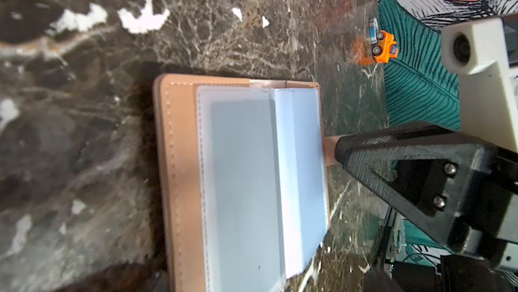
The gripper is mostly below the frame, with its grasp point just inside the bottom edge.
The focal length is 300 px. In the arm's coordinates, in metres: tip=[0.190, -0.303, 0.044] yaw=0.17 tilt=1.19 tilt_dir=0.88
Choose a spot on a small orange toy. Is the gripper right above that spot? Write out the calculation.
Small orange toy: at (384, 51)
Spot straight below the gripper: (206, 273)
Gap right in the image ≈ 0.396 m
Gap up in the image ≈ 0.208 m
Image right, in the arm's axes = (cos(yaw), sin(yaw)) = (cos(0.17), sin(0.17)) = (0.986, 0.169)
Image up, in the arm's axes = (-sin(yaw), cos(yaw)) = (-0.169, 0.986)
Move = gap right * image right + gap up * image up = 0.396 * (0.986, 0.169) + 0.208 * (-0.169, 0.986) = (0.355, 0.272) m
Goal = tip + move = (0.190, -0.303) + (0.355, 0.272) = (0.545, -0.031) m
Length of the move = sqrt(0.355^2 + 0.272^2) = 0.447 m
Lined up (within 0.02 m)? 0.447 >= 0.02, so no
